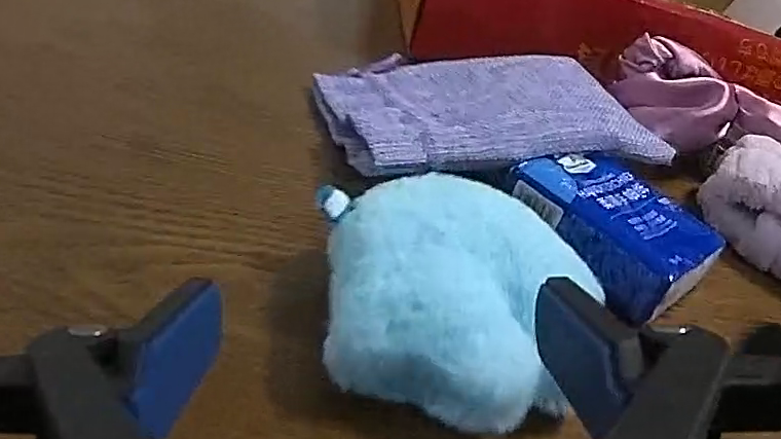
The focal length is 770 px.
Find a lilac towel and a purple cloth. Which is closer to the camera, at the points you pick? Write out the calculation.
Lilac towel: pixel (399, 116), depth ≈ 28.9 cm
Purple cloth: pixel (673, 93), depth ≈ 34.5 cm
Depths: 28.9 < 34.5
Answer: lilac towel
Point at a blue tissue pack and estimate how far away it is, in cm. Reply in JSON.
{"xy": [644, 246], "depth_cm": 24.8}
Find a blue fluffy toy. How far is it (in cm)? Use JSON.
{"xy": [439, 264], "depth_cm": 19.9}
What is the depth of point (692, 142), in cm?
34.3
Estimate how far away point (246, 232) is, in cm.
24.5
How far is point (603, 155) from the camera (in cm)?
30.1
